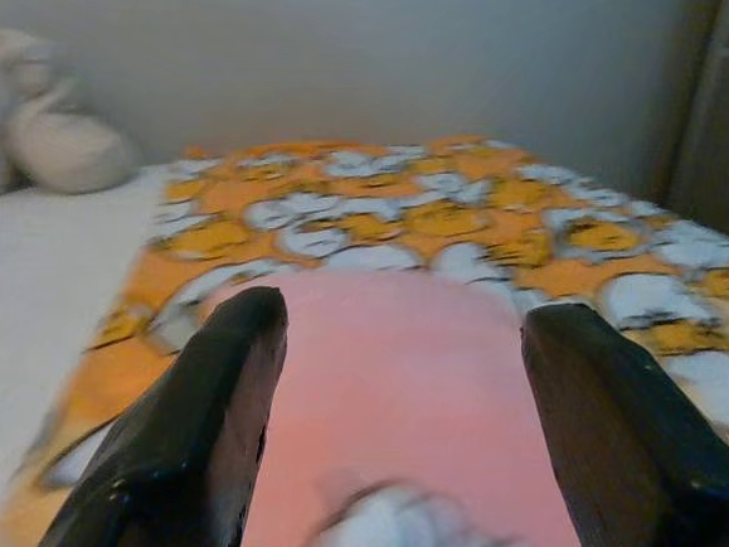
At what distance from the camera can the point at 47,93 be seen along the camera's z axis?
93.1 cm

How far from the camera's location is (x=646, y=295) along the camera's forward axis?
568 millimetres

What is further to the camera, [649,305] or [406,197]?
[406,197]

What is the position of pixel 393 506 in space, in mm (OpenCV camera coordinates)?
(9, 75, 166)

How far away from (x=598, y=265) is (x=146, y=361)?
53.0 centimetres

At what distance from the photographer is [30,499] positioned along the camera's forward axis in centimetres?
34.2

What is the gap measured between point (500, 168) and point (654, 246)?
15.69 inches

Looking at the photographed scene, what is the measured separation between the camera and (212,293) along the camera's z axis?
60.4 centimetres

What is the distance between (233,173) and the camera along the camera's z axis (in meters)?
1.011

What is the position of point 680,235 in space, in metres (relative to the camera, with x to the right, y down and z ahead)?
(0.449, -0.054, 0.725)

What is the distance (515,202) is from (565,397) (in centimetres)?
80.7

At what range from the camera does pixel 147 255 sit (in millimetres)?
701

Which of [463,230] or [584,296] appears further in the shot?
[463,230]

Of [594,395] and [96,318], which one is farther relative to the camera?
[96,318]

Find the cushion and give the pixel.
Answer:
[398, 380]

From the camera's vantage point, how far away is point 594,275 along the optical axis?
615 millimetres

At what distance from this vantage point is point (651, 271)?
0.621 meters

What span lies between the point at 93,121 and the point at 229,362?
1086 mm
